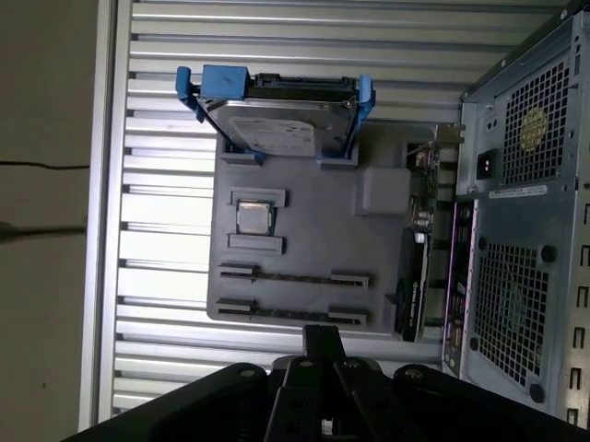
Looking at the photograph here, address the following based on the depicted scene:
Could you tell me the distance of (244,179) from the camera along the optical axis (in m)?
0.366

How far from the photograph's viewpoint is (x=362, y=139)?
0.361 metres

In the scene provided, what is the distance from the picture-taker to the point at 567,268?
0.194 meters

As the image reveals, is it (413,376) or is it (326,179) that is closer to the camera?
(413,376)

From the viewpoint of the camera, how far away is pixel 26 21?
1.235 metres

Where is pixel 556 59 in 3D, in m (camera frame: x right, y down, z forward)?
(0.171, -0.109, 0.236)

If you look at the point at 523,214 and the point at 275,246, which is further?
the point at 275,246

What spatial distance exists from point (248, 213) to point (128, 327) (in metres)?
0.180

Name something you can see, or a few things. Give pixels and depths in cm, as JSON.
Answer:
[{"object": "grey holder", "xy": [304, 231], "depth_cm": 36.5}, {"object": "hard drive", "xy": [276, 133], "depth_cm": 28.0}, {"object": "ram", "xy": [292, 311], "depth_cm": 36.5}]

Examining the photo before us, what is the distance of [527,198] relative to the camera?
0.765 ft

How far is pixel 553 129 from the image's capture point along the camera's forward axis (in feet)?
0.766

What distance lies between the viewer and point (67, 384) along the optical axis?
4.077 feet

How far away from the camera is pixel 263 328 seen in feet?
1.233

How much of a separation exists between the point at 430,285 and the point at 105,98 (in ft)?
1.278

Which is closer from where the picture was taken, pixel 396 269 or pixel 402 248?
pixel 402 248

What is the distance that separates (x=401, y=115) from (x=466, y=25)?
110mm

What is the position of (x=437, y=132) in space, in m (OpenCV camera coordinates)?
(0.094, -0.061, 0.240)

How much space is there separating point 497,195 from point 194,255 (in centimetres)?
28.3
